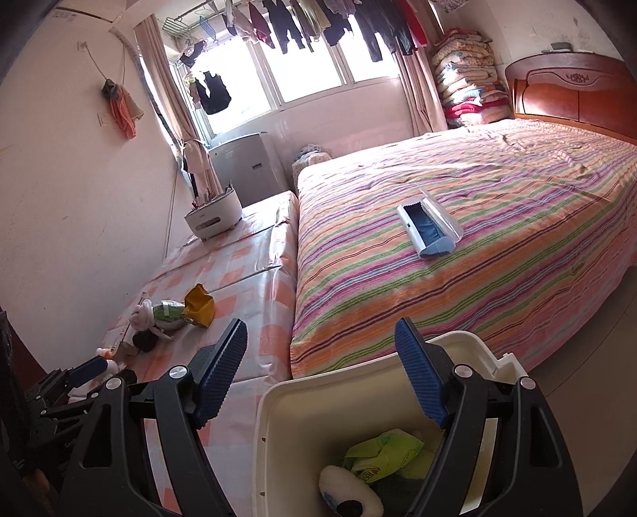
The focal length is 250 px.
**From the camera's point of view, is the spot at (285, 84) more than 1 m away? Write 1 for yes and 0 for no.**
1

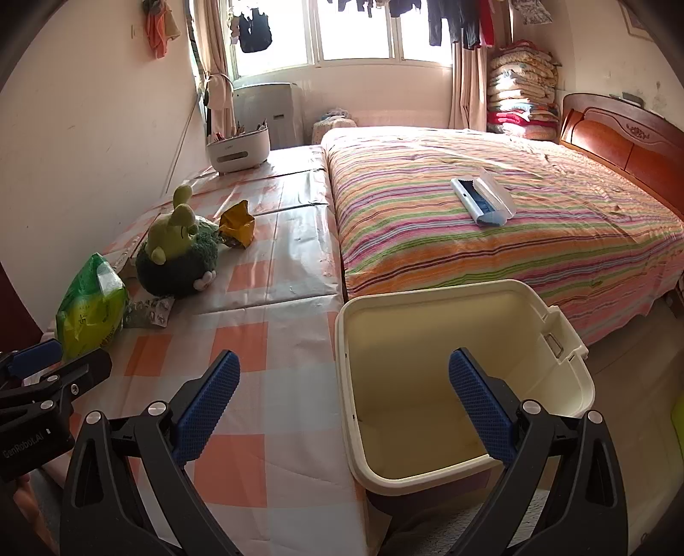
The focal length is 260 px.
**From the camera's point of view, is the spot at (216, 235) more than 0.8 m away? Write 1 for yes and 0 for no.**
0

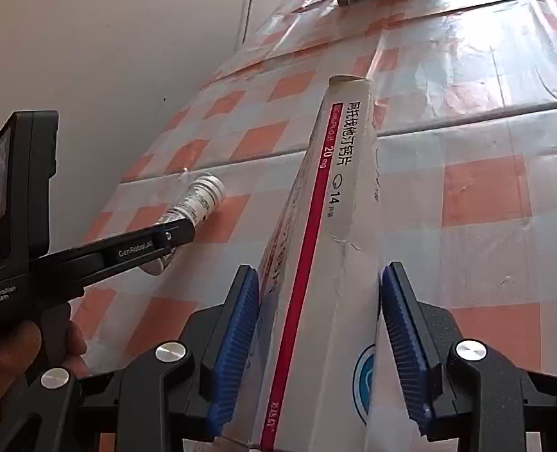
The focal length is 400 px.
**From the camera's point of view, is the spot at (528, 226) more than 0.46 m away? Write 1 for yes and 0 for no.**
0

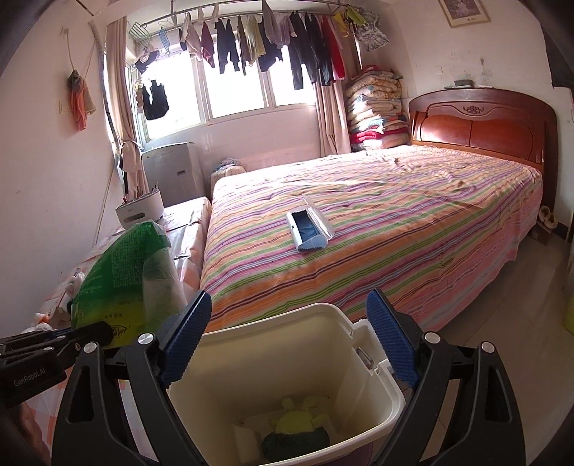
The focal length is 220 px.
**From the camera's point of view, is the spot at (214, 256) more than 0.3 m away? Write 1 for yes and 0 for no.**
1

